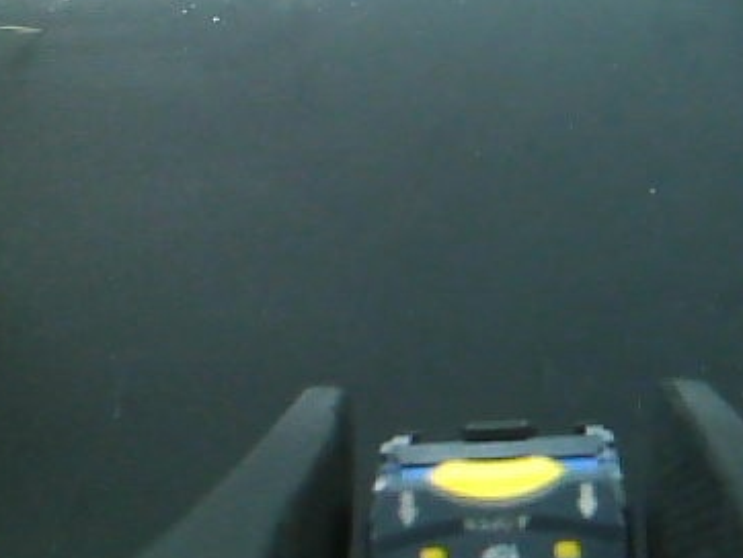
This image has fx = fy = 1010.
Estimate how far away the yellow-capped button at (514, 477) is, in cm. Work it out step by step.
True span ≈ 1.4 cm
Endpoints: (432, 482), (561, 475)
Span in pixels = √((561 - 432)² + (482 - 475)²) = 129 px
Distance = focal length · true span / span in pixels = 1010 · 1.4 / 129 = 11.0 cm
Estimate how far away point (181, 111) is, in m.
0.744
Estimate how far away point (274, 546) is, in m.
0.080
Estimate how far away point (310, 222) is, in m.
0.621
